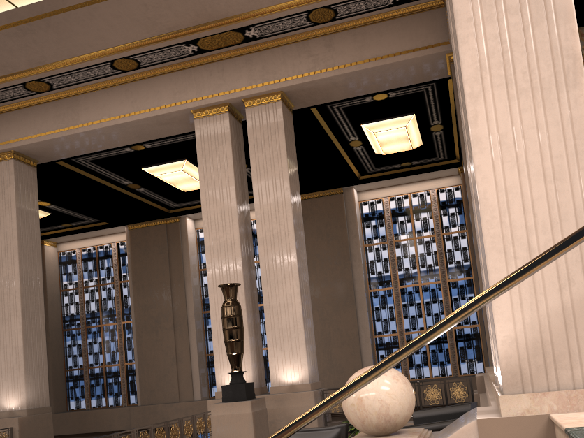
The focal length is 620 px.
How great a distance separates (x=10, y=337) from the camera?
1224cm

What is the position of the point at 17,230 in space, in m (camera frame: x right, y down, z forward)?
(-5.57, 0.24, 12.69)

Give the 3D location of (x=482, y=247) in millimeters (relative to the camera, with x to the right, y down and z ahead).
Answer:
(1281, 192, 4125)

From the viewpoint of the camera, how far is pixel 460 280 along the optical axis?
17057mm

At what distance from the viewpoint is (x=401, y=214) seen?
17.9 m

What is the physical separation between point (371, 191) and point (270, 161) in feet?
24.4

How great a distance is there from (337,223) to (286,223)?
6.86 metres

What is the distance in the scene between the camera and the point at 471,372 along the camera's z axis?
54.0 feet

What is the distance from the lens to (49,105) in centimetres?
1281

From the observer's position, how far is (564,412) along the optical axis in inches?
133

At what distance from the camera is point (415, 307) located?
1725 centimetres

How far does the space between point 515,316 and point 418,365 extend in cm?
1394

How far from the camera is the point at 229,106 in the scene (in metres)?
11.9

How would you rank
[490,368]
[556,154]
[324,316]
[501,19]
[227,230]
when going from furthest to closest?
[324,316], [227,230], [490,368], [501,19], [556,154]

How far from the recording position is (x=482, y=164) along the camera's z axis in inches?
151

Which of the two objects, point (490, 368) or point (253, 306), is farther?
point (253, 306)

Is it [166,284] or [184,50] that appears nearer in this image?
[184,50]

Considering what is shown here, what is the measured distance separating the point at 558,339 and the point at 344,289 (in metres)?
13.9

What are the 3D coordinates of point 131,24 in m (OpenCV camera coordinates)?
(-2.66, -3.20, 10.85)

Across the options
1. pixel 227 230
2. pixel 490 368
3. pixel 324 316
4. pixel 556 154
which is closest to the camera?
pixel 556 154

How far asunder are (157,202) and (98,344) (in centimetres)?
551

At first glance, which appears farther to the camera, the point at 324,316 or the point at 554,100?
the point at 324,316

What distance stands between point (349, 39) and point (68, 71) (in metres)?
5.22
